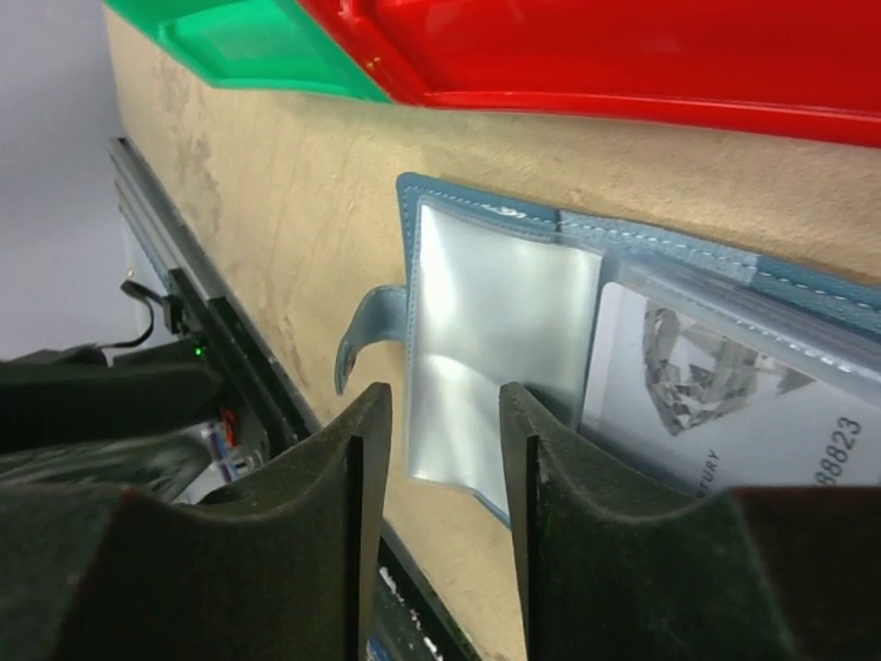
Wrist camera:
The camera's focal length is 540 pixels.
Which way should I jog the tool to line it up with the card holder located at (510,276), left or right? right
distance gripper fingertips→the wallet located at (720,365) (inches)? approx. 3.0 inches
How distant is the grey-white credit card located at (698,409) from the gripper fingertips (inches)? approx. 2.8 inches
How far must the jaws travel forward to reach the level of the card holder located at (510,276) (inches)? approx. 0.5 inches
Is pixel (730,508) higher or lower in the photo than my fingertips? lower
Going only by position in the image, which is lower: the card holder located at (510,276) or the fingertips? the fingertips
